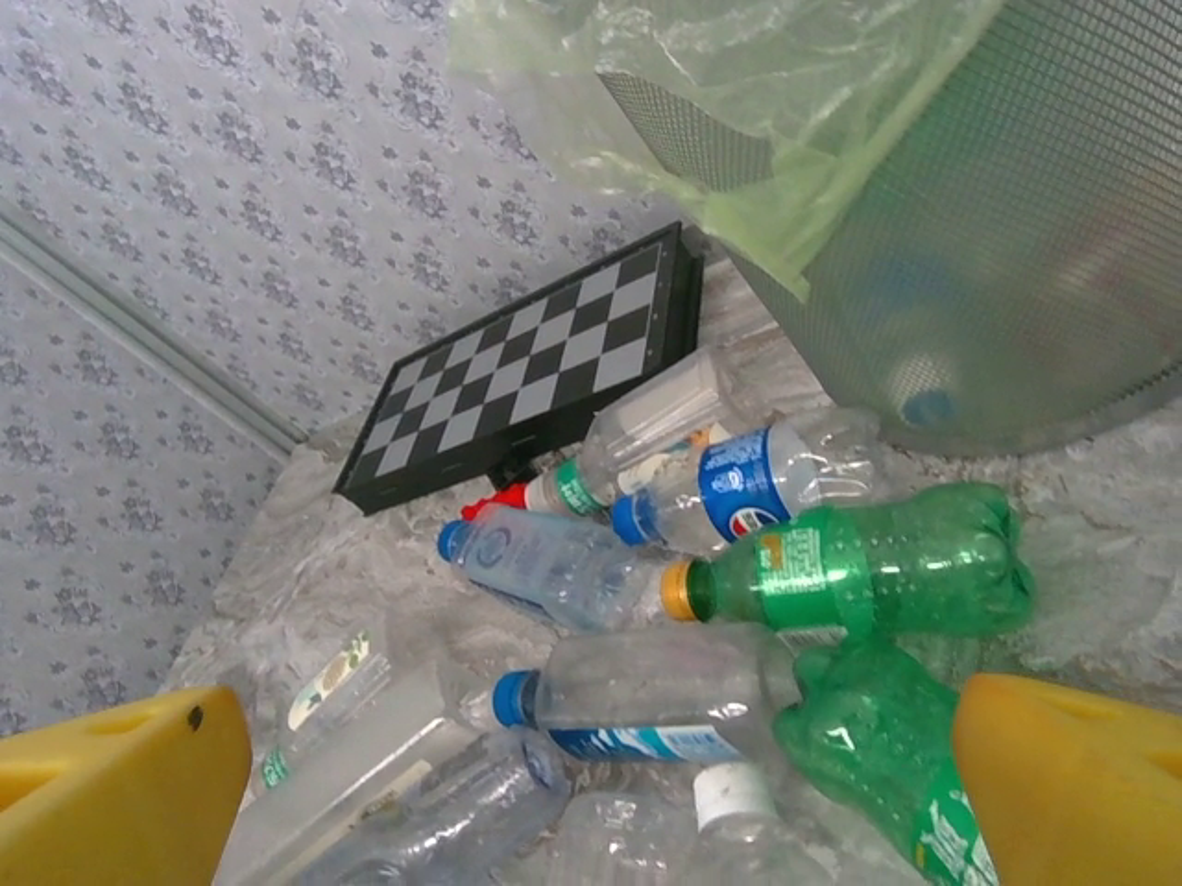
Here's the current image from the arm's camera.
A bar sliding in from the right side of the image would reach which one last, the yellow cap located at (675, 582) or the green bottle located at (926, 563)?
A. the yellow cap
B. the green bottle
A. the yellow cap
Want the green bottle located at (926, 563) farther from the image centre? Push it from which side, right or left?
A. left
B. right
A. left
